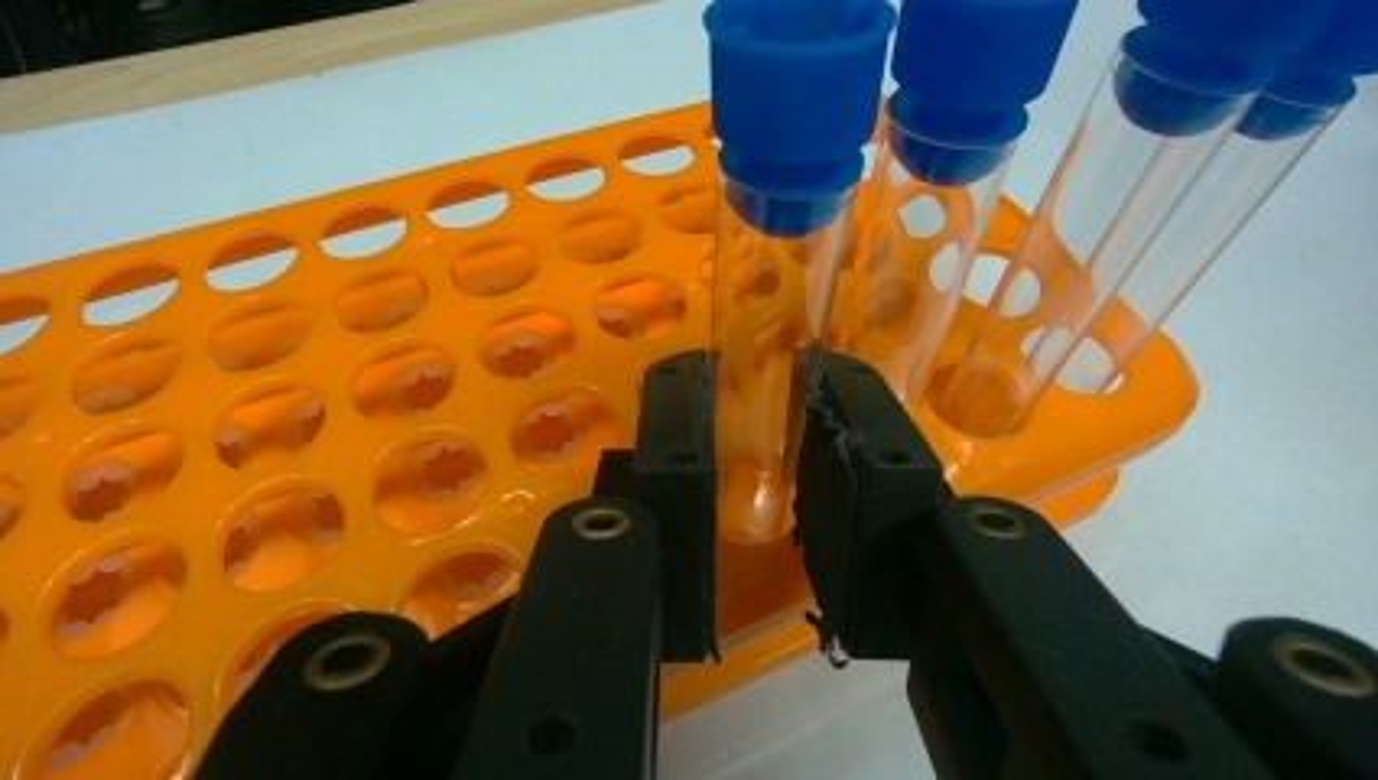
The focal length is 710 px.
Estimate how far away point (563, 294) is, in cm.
13.8
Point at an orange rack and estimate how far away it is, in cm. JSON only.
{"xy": [316, 381], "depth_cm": 12.5}
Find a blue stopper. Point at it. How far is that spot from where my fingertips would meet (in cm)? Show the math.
Where the fingertips would meet: at (754, 432), depth ~ 11.2 cm
Blue stopper: at (797, 53), depth ~ 5.3 cm
Ahead = object depth - fingertip depth = 5.3 - 11.2 = -5.9 cm
Right of the fingertips ~ -0.2 cm
Down from the fingertips ~ -3.2 cm
Straight-line distance = sqrt(ahead**2 + right**2 + down**2) = sqrt((-5.9)**2 + (-0.2)**2 + (-3.2)**2) = 6.7 cm
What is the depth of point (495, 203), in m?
0.161
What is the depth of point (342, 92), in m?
0.272
